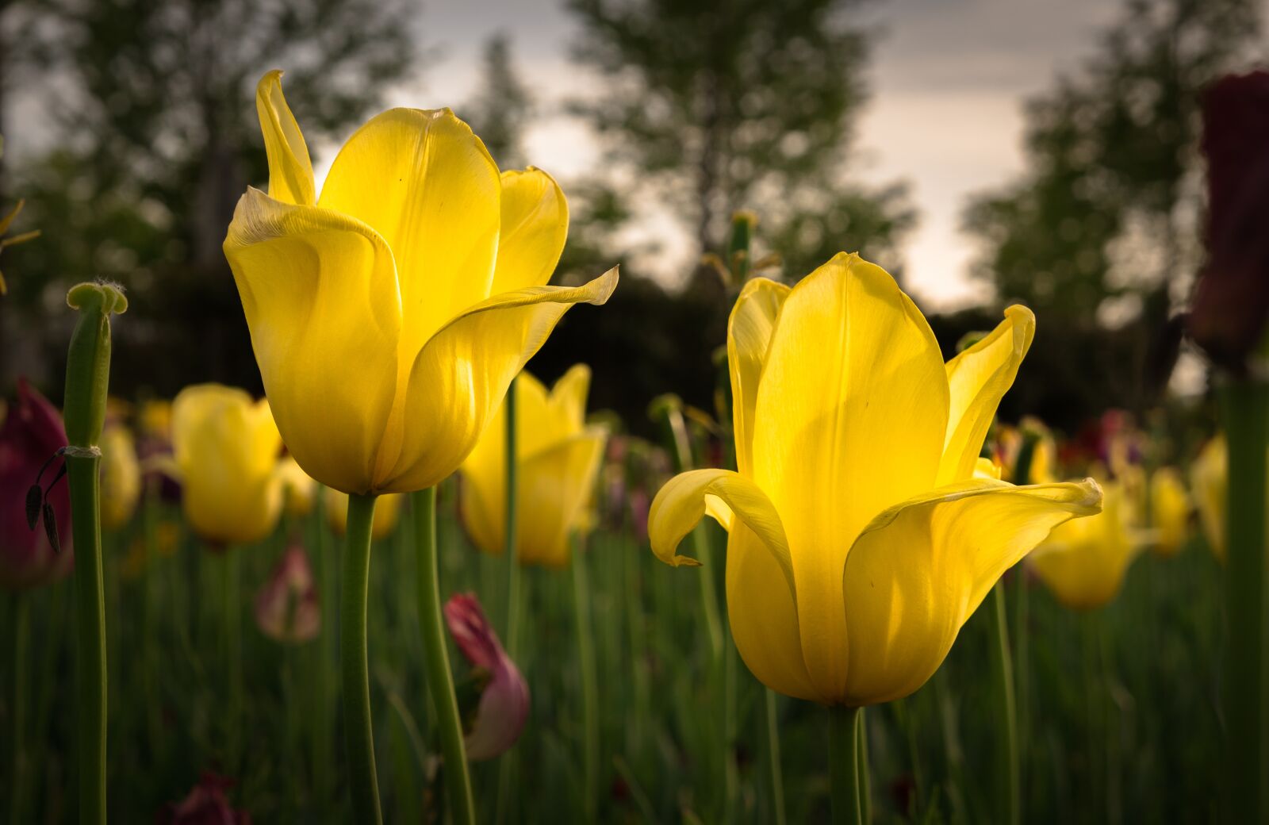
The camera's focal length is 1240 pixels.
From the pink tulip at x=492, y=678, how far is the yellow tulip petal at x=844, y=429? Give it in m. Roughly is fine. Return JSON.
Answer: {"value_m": 0.13}
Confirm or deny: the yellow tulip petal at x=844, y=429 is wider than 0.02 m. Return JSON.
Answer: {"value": true}
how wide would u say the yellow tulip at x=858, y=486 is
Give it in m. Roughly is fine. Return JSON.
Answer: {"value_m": 0.08}
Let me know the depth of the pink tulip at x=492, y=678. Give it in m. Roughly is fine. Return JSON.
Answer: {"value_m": 0.32}
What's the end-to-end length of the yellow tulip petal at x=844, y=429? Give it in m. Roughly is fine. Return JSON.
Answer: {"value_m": 0.08}
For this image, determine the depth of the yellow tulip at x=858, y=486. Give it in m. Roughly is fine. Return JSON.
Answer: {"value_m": 0.24}
